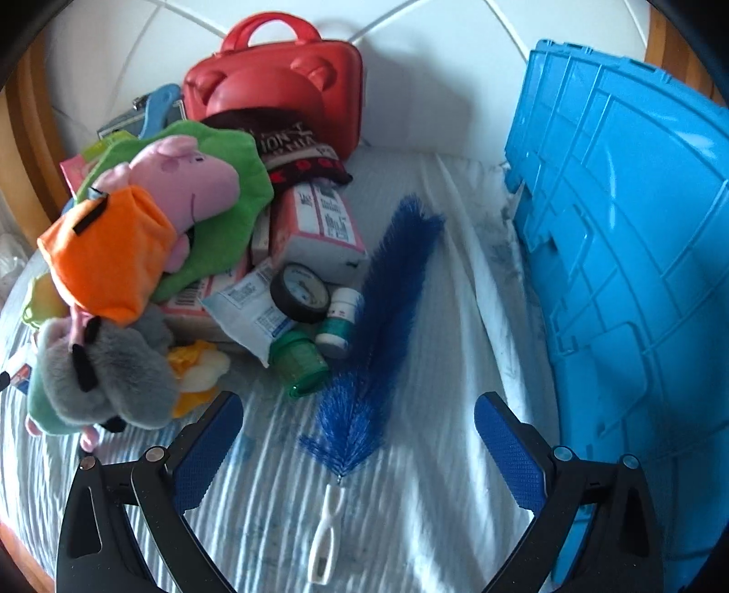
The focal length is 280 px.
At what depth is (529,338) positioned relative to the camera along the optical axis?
26.9 centimetres

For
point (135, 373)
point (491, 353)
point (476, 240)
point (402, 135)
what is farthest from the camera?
point (402, 135)

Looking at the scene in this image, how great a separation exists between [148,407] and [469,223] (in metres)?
0.392

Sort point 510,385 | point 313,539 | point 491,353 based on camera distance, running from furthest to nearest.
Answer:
point 491,353 → point 510,385 → point 313,539

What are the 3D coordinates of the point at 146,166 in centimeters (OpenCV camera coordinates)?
(-17.3, -11.8, 15.7)

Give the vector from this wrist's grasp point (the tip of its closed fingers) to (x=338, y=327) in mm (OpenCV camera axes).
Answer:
(-19, -23, 108)

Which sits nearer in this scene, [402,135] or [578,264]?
[578,264]

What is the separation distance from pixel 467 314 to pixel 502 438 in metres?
0.210

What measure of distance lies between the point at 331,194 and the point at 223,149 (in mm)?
136

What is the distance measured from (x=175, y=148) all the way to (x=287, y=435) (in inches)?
10.25

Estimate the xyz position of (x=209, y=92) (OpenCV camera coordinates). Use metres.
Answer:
(-0.229, -0.335, 0.285)

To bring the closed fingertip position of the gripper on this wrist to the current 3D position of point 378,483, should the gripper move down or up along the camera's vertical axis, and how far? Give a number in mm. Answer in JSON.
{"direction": "down", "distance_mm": 98}

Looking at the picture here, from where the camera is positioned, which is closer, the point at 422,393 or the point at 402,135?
the point at 422,393

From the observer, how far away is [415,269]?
30.0 cm

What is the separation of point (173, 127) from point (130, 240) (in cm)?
18.8

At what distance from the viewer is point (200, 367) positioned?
0.613 ft

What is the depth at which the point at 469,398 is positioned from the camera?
0.230m

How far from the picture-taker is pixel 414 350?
0.259m

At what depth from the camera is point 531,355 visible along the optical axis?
0.258 metres

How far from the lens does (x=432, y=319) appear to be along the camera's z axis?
27.8 cm

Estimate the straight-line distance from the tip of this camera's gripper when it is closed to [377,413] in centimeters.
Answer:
9.4

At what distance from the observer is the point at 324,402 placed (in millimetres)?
218

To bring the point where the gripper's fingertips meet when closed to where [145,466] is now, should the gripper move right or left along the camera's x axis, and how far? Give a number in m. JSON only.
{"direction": "left", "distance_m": 0.063}

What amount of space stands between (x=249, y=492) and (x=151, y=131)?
1.461ft

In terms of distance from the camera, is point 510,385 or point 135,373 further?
point 510,385

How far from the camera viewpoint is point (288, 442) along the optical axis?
20.8 cm

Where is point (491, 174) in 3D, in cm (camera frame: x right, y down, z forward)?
(27.8, -28.8, 49.2)
